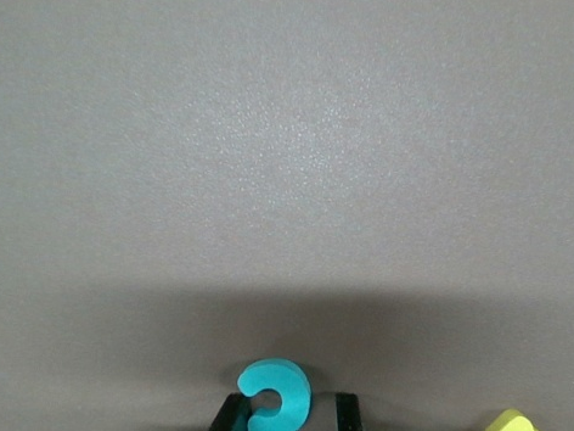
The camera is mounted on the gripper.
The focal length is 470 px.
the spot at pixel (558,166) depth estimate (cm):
15.1
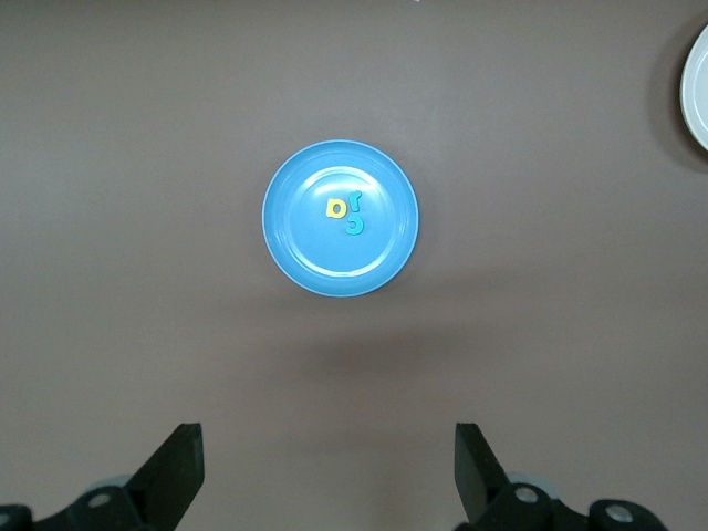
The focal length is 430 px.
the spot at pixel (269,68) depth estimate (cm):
54.2
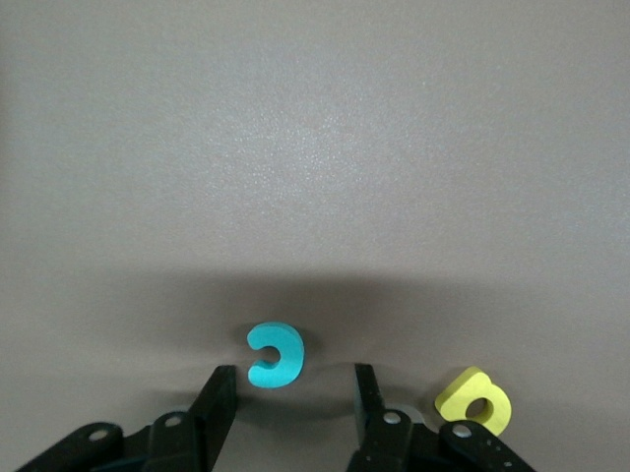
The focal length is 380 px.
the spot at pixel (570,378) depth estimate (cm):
15.6
